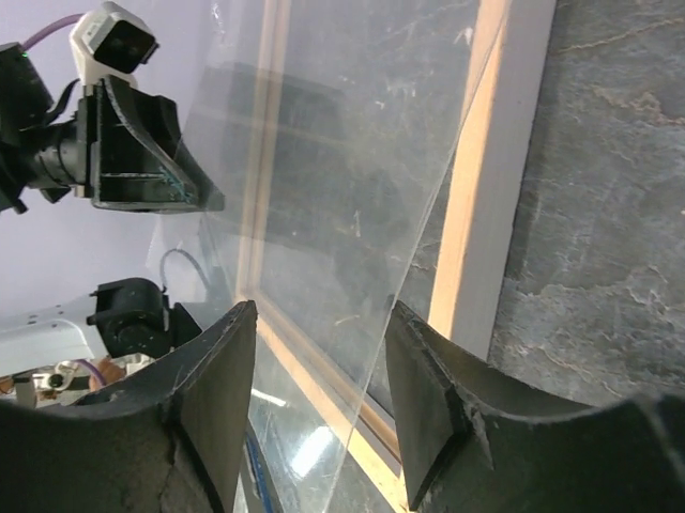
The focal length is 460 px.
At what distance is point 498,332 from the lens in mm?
179

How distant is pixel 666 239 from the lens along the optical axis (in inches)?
5.01

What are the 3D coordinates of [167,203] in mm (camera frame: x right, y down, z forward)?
(-132, -40, 343)

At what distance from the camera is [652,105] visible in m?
0.132

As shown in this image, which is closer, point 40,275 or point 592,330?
point 592,330

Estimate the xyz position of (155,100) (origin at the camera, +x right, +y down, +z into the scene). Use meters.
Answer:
(-0.159, -0.132, 0.385)

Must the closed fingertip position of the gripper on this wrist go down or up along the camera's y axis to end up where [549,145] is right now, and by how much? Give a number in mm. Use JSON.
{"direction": "up", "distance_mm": 56}

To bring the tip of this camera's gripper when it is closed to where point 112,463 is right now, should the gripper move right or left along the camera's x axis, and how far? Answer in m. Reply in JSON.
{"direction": "left", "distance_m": 0.018}

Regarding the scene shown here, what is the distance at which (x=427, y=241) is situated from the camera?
0.222 metres

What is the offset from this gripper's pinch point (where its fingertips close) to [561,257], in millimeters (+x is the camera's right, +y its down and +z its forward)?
(80, -17, 7)

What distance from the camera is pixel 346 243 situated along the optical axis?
300mm

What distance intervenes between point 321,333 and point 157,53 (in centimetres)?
56.3

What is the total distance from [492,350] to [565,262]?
0.150 ft

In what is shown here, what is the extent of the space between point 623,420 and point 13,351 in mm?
576

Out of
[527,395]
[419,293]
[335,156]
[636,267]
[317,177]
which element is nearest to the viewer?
[527,395]

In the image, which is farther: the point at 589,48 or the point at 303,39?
the point at 303,39

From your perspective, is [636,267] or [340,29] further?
[340,29]

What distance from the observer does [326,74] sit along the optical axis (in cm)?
34.4

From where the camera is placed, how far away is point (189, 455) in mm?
73

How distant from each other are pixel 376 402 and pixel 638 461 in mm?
230

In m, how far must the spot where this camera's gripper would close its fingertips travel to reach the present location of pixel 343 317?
0.150

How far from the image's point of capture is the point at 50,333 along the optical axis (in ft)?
1.561

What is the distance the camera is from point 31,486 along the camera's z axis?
39mm

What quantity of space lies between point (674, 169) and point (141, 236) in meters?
0.816

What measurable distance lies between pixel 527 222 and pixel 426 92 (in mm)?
95

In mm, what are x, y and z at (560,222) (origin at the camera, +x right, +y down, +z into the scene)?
(73, -11, 157)

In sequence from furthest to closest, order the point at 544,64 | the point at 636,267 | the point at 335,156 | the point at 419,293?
the point at 335,156 > the point at 419,293 > the point at 544,64 > the point at 636,267
